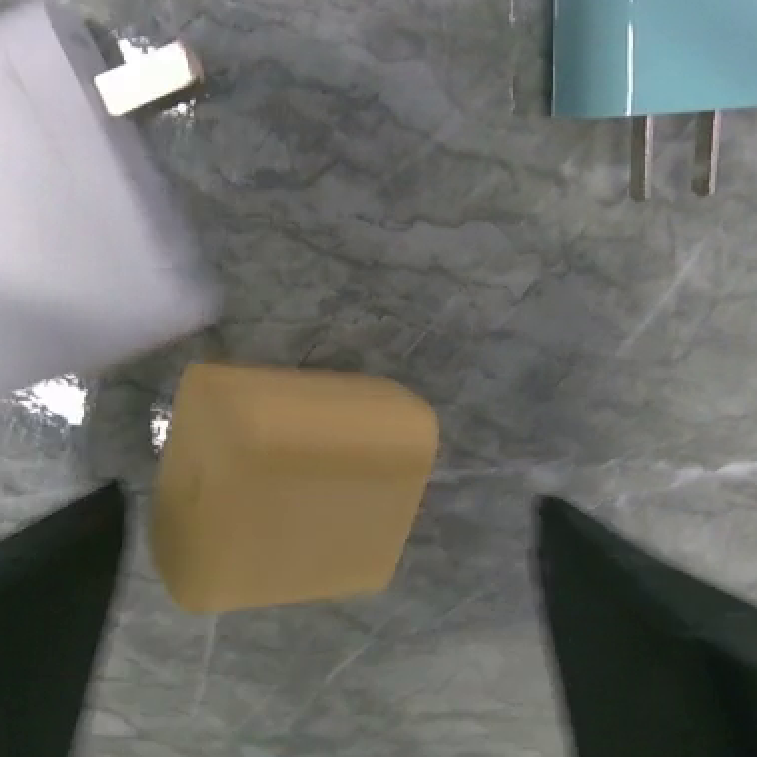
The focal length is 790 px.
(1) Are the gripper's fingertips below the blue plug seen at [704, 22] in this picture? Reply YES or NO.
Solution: YES
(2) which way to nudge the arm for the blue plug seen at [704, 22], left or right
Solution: right
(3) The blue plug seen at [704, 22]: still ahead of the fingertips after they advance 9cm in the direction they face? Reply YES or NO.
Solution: NO
